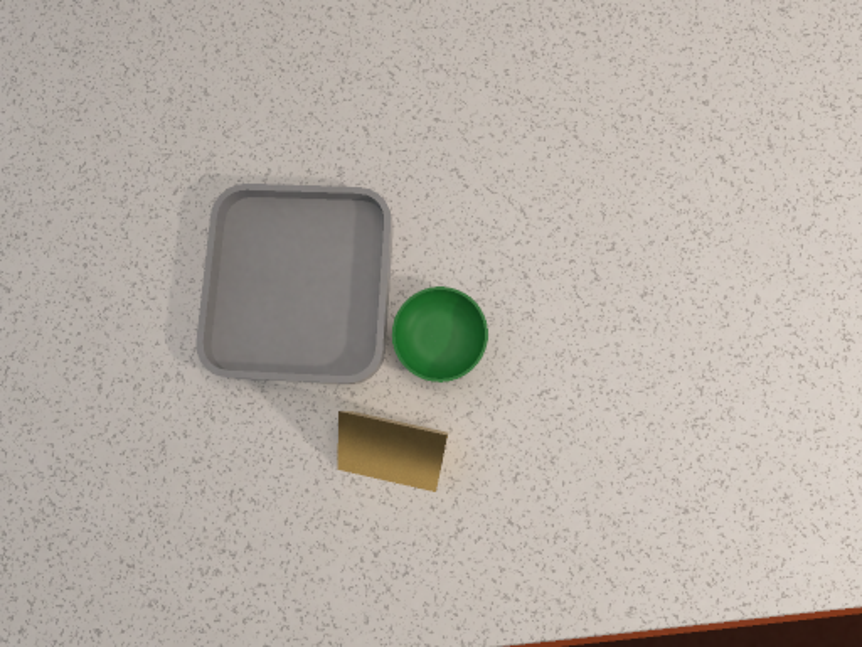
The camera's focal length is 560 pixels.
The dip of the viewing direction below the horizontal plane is 81 deg.
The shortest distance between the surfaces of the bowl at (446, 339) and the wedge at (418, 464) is 4.3 centimetres.
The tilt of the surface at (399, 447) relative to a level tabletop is 47 deg.
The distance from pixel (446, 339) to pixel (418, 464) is 12.0 centimetres.
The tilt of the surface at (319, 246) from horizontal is 0 deg.
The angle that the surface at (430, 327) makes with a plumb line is 90 deg.
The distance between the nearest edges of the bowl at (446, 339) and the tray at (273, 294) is 0.8 centimetres.
